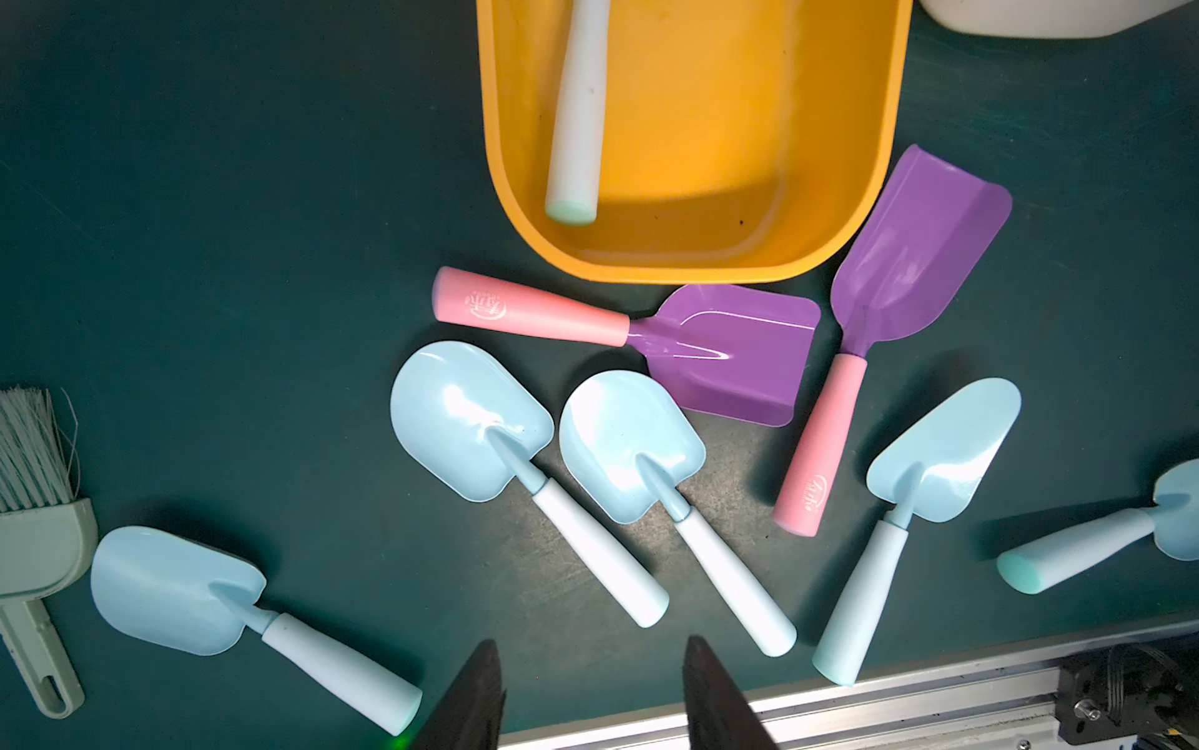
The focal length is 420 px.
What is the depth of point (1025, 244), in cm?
24.9
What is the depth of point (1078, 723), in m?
0.325
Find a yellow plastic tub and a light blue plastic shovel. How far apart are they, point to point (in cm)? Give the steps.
Yellow plastic tub: pixel (755, 89), depth ≈ 22.1 cm
Light blue plastic shovel: pixel (926, 475), depth ≈ 27.0 cm
Gap across the image ≈ 23.7 cm
Depth gap = 27.0 − 22.1 = 4.9 cm
Total distance = √(gap across the image² + depth gap²) = √(23.7² + 4.9²) = 24.2 cm
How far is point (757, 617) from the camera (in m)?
0.264
